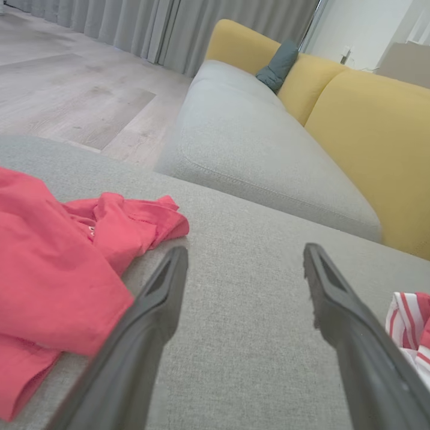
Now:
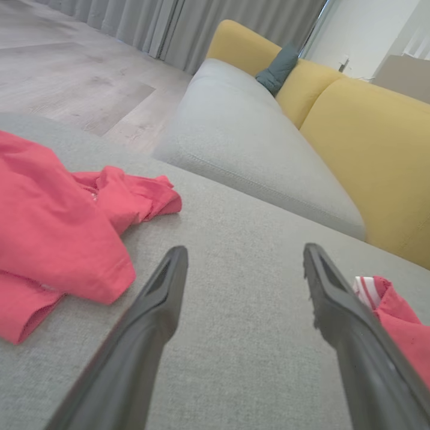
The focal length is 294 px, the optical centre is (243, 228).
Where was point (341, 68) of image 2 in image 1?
[343, 60]
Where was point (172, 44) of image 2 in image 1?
[169, 48]
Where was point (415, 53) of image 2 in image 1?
[420, 40]
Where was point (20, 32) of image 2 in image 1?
[18, 47]
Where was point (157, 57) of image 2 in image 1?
[156, 62]
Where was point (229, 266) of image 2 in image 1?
[245, 294]
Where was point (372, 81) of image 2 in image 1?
[377, 71]
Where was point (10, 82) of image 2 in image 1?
[10, 99]
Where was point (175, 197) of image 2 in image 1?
[181, 221]
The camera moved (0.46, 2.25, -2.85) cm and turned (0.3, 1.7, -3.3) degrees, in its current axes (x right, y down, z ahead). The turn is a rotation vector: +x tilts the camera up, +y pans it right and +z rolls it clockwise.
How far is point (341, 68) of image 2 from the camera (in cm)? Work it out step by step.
Match in image 1: (343, 60)
Lens distortion: small
Without the rotation = (343, 60) rotated by (-0.3, -1.7, 3.3) degrees = (342, 69)
Parallax in x = 342 − 341 = 1 px, too small to triangulate
Depth by eye ≈ 220.6 cm
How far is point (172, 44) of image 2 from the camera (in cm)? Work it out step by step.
Match in image 1: (169, 48)
Lens distortion: too large to triangulate
Depth by eye ≈ 326.7 cm
